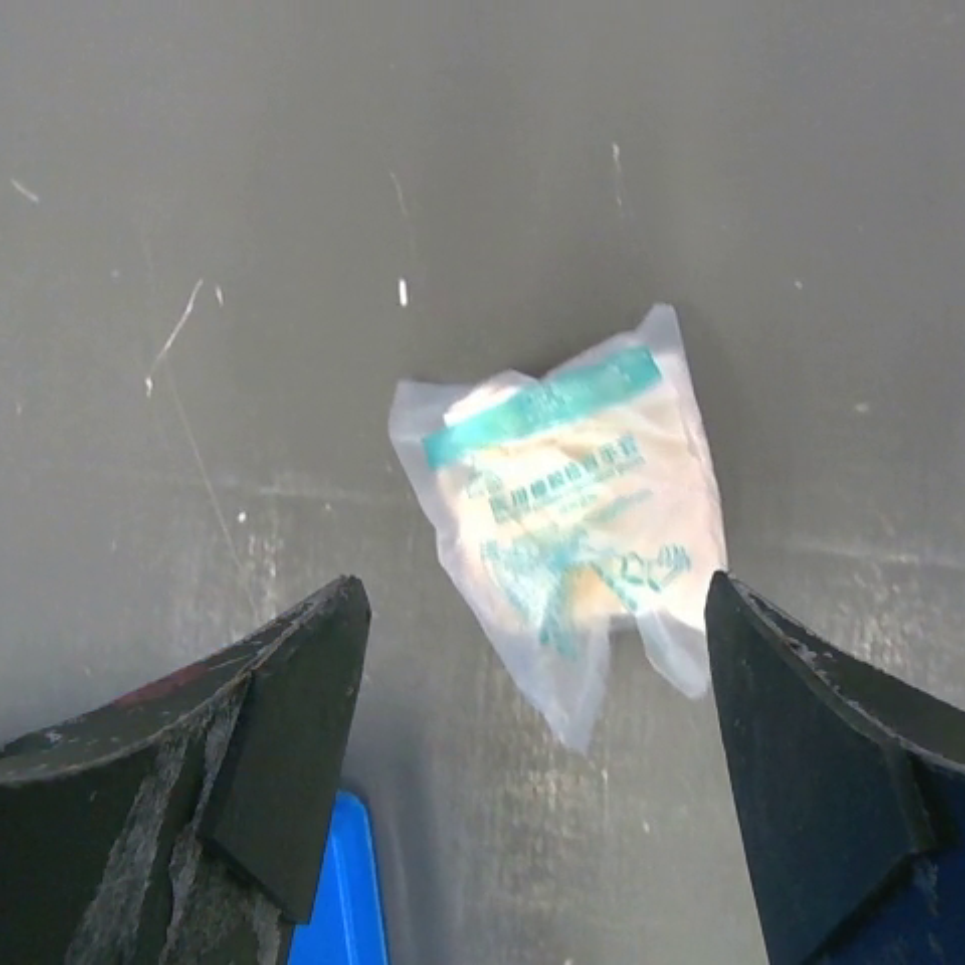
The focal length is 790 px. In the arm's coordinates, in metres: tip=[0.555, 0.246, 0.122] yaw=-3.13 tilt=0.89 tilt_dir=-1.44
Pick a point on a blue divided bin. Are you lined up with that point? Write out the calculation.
Blue divided bin: at (344, 929)
Spot straight below the gripper: (573, 567)
Error right in the picture ~ -0.075 m
Error up in the picture ~ -0.118 m
Picture right, in the arm's axes = (cos(yaw), sin(yaw)) = (cos(-3.13), sin(-3.13)) = (-1.000, -0.012)
Picture up, in the arm's axes = (-sin(yaw), cos(yaw)) = (0.012, -1.000)
Move = error right * picture right + error up * picture up = -0.075 * (-1.000, -0.012) + (-0.118) * (0.012, -1.000) = (0.074, 0.119) m
New position = tip + move = (0.555, 0.246) + (0.074, 0.119) = (0.629, 0.365) m
Length of the move = sqrt(0.074**2 + 0.119**2) = 0.140 m
Lined up (within 0.02 m)? 0.140 >= 0.02, so no
